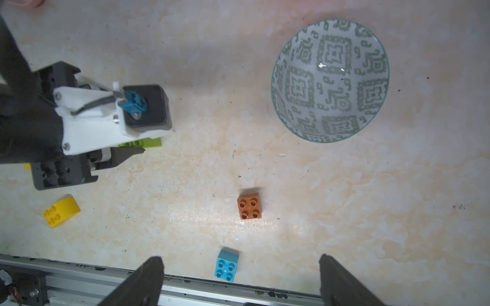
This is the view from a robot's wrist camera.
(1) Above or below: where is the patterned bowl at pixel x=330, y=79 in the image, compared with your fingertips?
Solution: above
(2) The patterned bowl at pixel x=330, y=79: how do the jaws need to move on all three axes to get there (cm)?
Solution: right: 10.6 cm; up: 7.9 cm; forward: 16.8 cm
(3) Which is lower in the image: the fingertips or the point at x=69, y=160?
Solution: the fingertips
